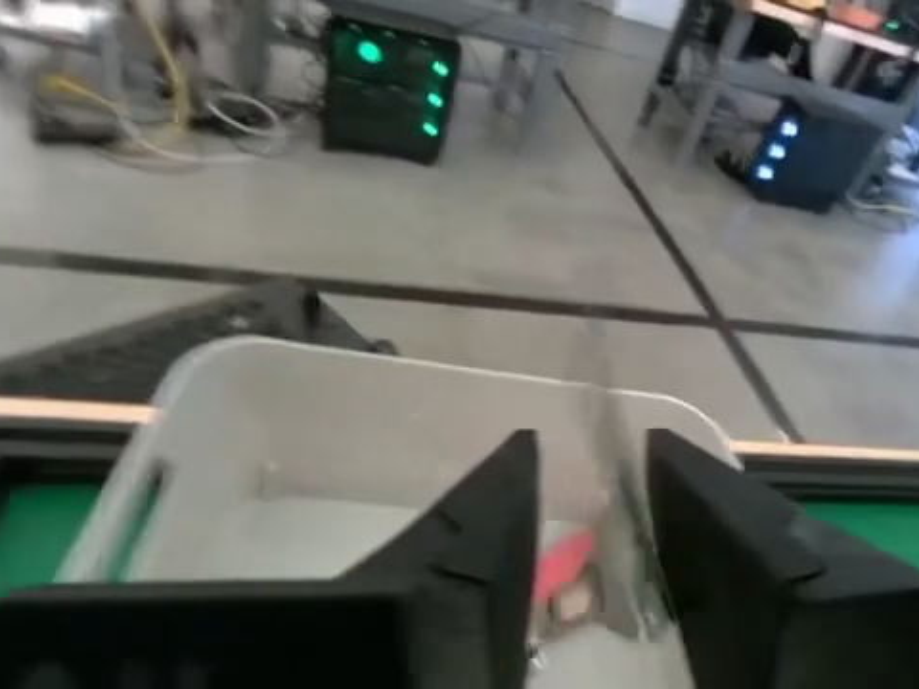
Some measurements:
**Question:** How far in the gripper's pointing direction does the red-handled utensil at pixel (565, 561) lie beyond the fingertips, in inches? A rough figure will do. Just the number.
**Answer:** 5

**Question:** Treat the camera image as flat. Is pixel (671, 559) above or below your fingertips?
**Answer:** below

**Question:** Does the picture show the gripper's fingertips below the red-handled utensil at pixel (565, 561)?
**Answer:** no

